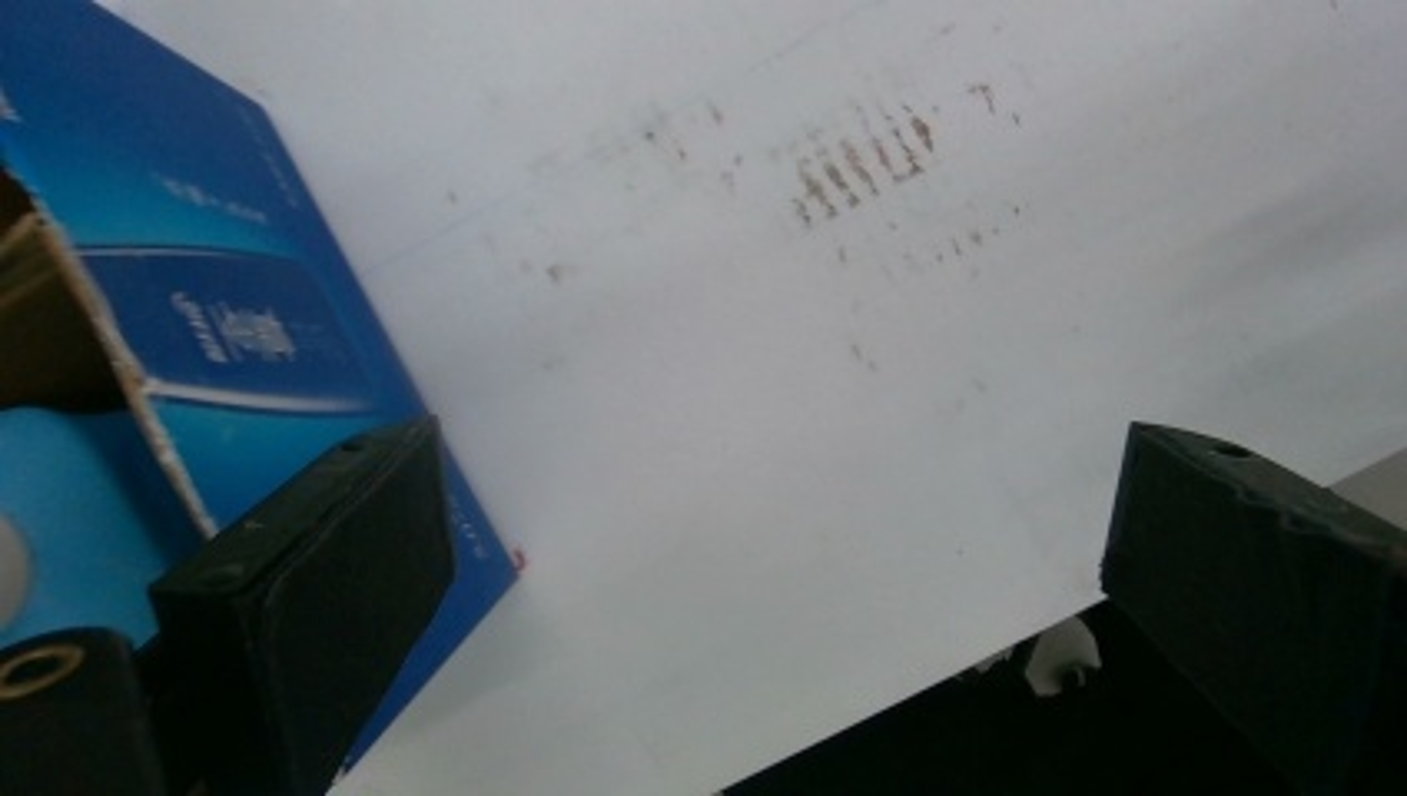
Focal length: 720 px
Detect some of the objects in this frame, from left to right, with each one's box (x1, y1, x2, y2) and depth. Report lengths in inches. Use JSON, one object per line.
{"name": "blue cardboard box", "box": [0, 0, 514, 750], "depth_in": 8.0}
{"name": "small white object", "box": [1025, 617, 1102, 696], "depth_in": 19.9}

